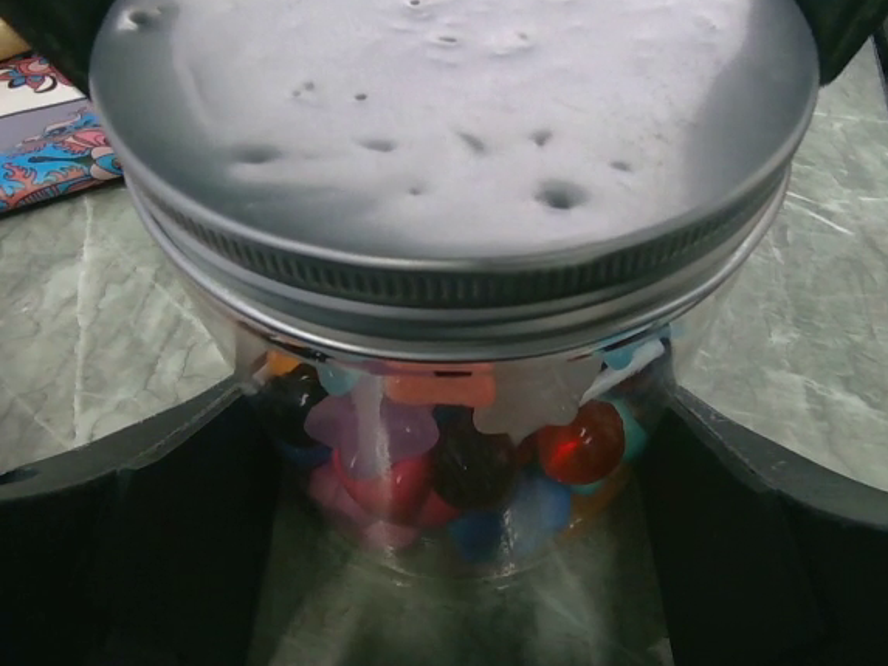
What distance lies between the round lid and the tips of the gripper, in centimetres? 9.8 cm.
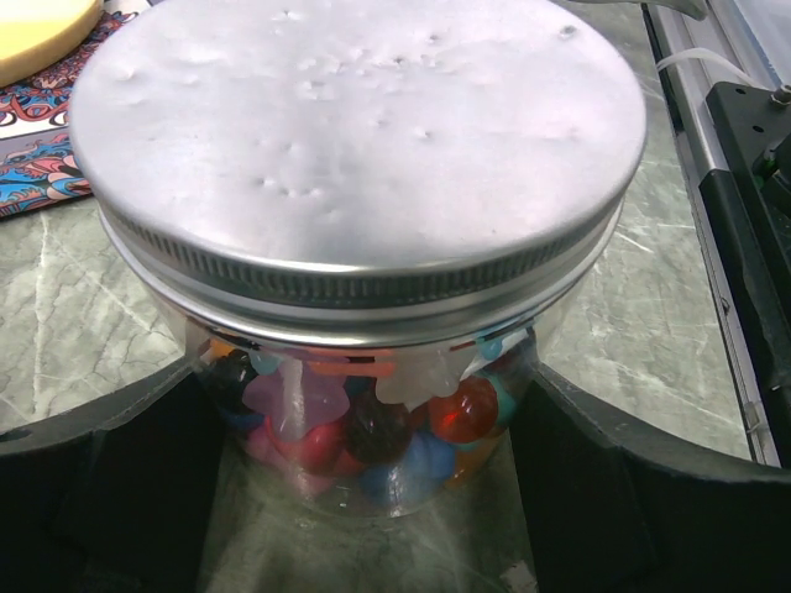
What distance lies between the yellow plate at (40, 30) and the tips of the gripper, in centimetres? 24.4 cm.
